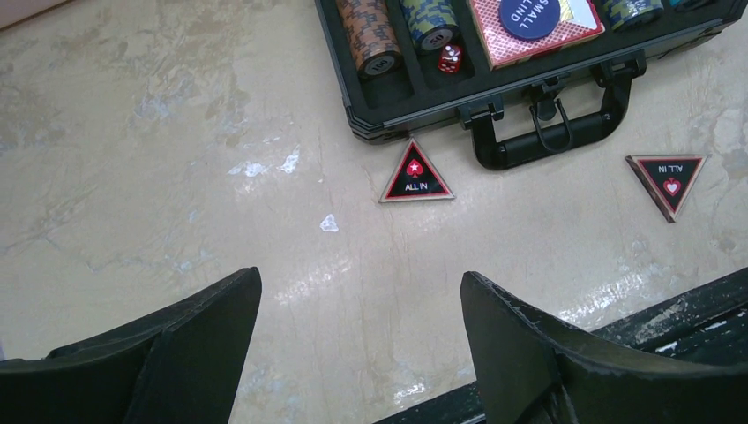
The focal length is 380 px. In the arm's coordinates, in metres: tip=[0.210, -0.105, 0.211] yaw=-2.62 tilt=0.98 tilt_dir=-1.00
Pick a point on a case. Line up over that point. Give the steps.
Case: pixel (416, 97)
Going straight down, the gripper lands at: (386, 271)
Gap right in the image ≈ 0.028 m
Gap up in the image ≈ 0.141 m
Image right, in the arm's axes = (cos(yaw), sin(yaw)) = (cos(-2.62), sin(-2.62)) = (-0.867, -0.498)
Image up, in the arm's axes = (-sin(yaw), cos(yaw)) = (0.498, -0.867)
Move = gap right × image right + gap up × image up = 0.028 × (-0.867, -0.498) + 0.141 × (0.498, -0.867) = (0.046, -0.136) m
Target = tip + move = (0.210, -0.105) + (0.046, -0.136) = (0.256, -0.241) m
Distance to move = √(0.046² + (-0.136)²) = 0.144 m
Lined up before moving (within 0.02 m)? 0.144 ≥ 0.02, so no
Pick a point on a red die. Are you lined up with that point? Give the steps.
Red die: pixel (450, 57)
Going straight down, the gripper lands at: (386, 271)
Gap right in the image ≈ 0.056 m
Gap up in the image ≈ 0.176 m
Image right, in the arm's axes = (cos(yaw), sin(yaw)) = (cos(-2.62), sin(-2.62)) = (-0.867, -0.498)
Image up, in the arm's axes = (-sin(yaw), cos(yaw)) = (0.498, -0.867)
Move = gap right × image right + gap up × image up = 0.056 × (-0.867, -0.498) + 0.176 × (0.498, -0.867) = (0.039, -0.180) m
Target = tip + move = (0.210, -0.105) + (0.039, -0.180) = (0.249, -0.285) m
Distance to move = √(0.039² + (-0.180)²) = 0.184 m
Lined up (within 0.02 m)? 0.184 ≥ 0.02, so no
